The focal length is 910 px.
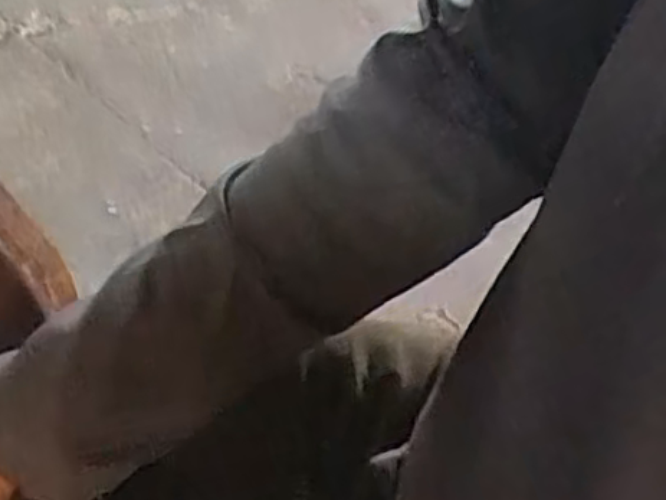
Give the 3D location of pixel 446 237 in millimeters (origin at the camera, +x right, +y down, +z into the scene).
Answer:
(50, -6, 408)

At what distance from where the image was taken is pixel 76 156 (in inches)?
46.06

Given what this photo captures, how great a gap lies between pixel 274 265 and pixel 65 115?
0.97 metres

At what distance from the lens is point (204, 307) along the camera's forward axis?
1.175 ft

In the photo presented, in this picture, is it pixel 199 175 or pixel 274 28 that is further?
pixel 274 28

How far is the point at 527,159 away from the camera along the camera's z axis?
15.52 inches

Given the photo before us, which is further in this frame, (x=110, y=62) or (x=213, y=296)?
(x=110, y=62)

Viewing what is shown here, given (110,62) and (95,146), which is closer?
(95,146)

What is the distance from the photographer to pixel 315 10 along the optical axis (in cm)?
153.4

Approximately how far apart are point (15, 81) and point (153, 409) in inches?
41.57

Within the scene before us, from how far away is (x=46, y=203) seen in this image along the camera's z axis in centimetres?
115.1

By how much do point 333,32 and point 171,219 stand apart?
1.628 feet

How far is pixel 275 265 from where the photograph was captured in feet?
1.20

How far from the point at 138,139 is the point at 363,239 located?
35.13 inches

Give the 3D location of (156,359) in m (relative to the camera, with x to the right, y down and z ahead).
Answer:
(-0.070, 0.043, 0.356)

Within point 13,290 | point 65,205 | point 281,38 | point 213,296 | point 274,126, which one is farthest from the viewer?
point 281,38

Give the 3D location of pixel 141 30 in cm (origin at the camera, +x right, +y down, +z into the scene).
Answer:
(-30.0, -34.3, 139.3)

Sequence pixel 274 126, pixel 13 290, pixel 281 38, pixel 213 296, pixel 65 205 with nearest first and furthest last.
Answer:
pixel 213 296 < pixel 13 290 < pixel 65 205 < pixel 274 126 < pixel 281 38

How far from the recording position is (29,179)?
114.0 cm

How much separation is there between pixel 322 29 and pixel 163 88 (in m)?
0.31

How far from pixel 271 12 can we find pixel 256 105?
0.25 meters

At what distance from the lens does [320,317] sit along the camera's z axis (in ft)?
1.31

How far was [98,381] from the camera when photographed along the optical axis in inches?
13.73
